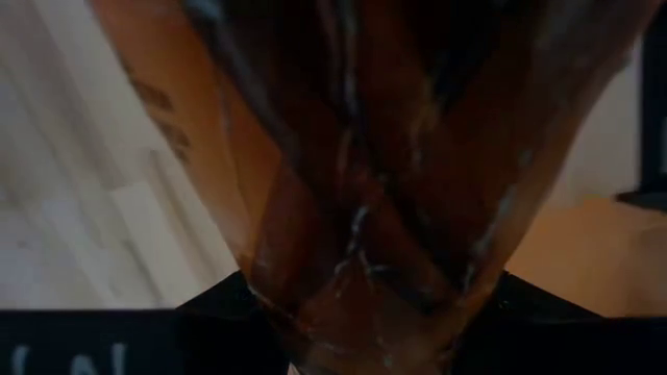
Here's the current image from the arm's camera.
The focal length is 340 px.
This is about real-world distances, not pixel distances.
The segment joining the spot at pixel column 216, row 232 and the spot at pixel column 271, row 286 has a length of 285 mm.
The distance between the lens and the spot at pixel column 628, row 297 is 312 mm.
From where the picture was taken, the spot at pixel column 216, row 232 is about 326 mm away.
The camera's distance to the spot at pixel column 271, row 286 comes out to 62 mm.
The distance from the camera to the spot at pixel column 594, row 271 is 313 mm.
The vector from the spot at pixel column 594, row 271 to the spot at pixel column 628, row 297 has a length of 40 mm.
